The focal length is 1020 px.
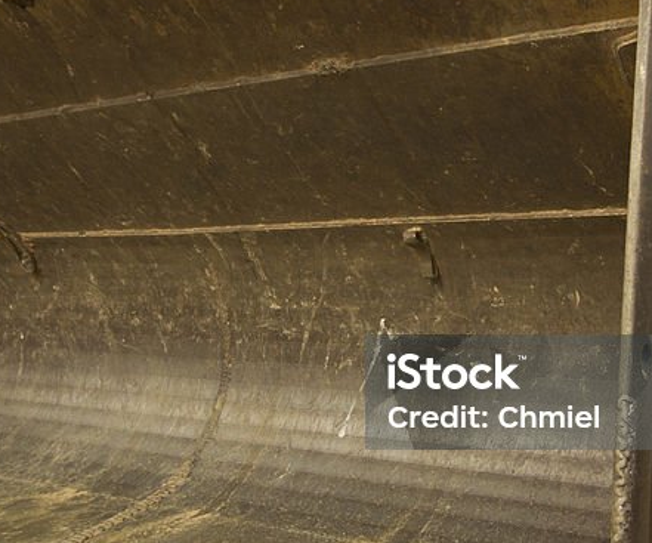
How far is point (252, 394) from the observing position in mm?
2768

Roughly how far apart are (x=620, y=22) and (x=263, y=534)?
1.33 meters

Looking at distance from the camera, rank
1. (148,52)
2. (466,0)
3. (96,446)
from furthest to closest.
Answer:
(96,446) → (148,52) → (466,0)

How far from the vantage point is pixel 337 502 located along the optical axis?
2439 millimetres

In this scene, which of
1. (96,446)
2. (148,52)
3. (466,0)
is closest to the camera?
(466,0)

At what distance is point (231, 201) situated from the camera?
270 centimetres

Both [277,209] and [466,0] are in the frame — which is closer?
[466,0]

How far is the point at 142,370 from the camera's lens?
2.98 metres

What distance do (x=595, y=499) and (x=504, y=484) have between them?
199mm

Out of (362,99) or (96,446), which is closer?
(362,99)

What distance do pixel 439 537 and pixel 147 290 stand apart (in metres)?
1.18

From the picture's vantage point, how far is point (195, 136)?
2.57m

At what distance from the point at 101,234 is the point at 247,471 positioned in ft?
2.77

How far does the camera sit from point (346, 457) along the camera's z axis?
254cm

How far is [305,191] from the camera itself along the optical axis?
259cm

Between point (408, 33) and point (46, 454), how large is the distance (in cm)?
162

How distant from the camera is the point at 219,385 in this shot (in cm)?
283

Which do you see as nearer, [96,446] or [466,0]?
[466,0]

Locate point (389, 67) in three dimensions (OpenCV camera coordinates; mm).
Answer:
(135, -439, 2192)

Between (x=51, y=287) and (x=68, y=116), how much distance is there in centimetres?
72

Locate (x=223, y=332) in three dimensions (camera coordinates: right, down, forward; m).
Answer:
(-0.29, 0.17, 2.88)

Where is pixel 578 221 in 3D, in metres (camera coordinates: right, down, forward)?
(0.55, -0.11, 2.31)

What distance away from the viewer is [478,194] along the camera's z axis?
2.39m
